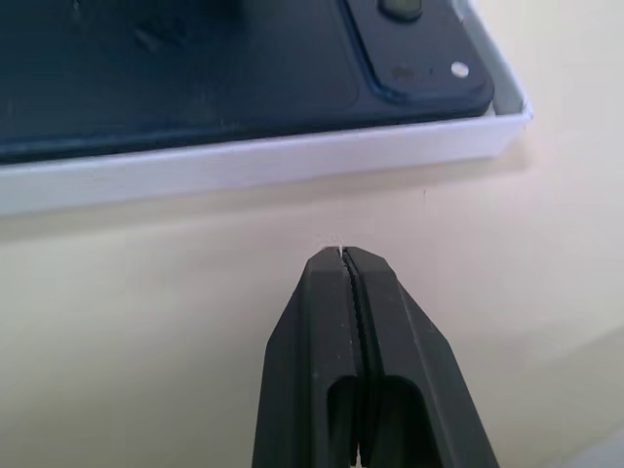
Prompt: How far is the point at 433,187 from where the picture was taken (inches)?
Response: 5.4 inches

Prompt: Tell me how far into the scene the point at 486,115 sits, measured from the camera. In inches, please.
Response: 5.3 inches

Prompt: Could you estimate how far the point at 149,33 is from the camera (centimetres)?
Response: 11.0 centimetres

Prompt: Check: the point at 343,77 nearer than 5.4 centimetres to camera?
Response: no

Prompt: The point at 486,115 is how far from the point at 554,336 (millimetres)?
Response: 78 millimetres

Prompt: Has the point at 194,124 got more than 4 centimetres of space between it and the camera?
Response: yes

